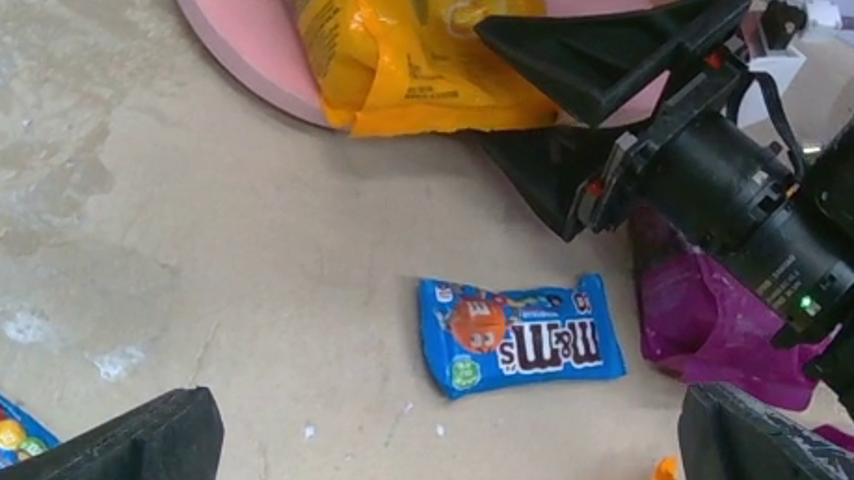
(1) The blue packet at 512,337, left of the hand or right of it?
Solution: right
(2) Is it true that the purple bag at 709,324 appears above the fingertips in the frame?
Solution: yes
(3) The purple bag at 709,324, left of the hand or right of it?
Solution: right
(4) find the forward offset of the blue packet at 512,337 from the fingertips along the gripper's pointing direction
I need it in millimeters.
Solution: 181
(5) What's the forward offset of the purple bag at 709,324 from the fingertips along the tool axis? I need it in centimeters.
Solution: 21.5
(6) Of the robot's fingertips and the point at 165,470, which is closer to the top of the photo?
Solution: the robot's fingertips
